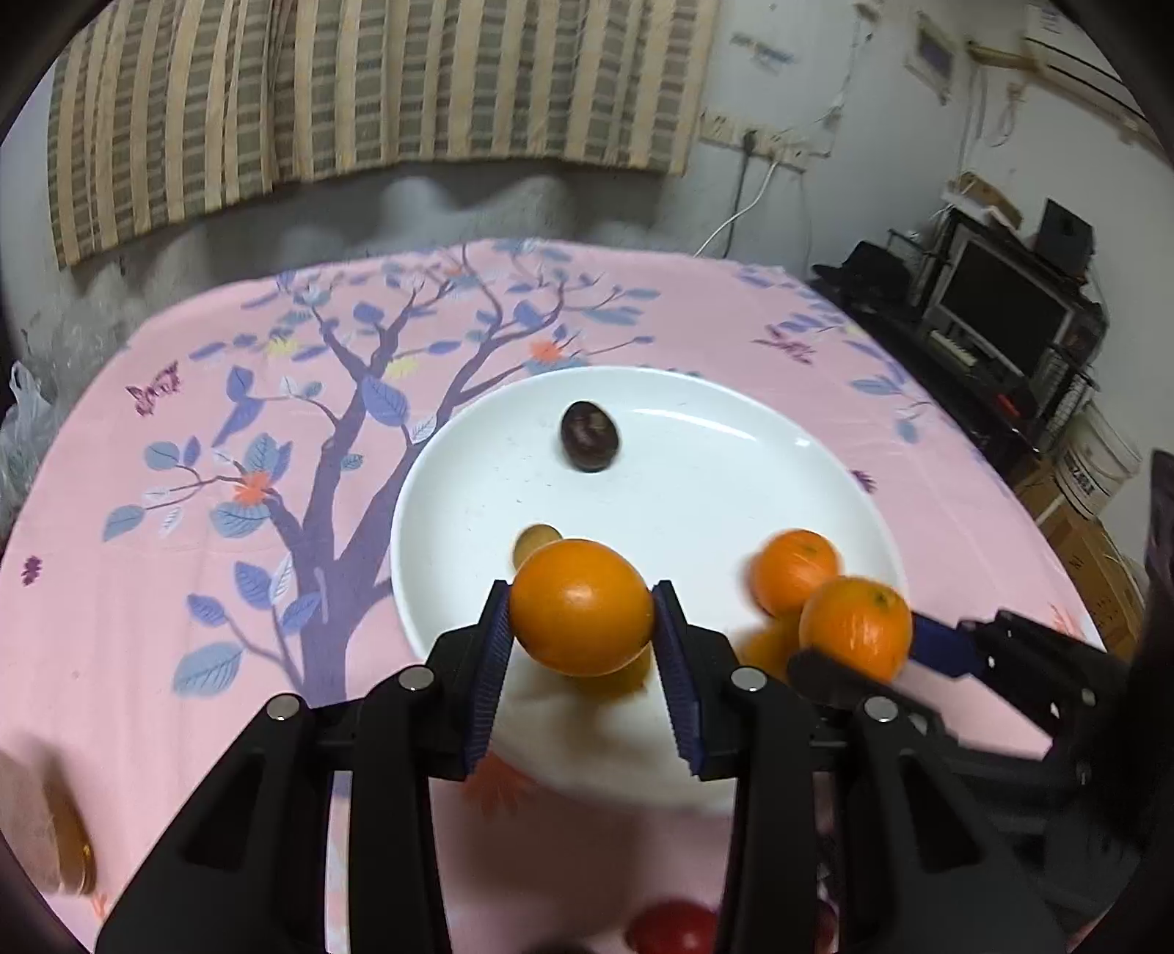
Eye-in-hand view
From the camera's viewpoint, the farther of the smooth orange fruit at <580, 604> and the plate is the plate.
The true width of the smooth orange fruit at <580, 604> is 3.6 centimetres.
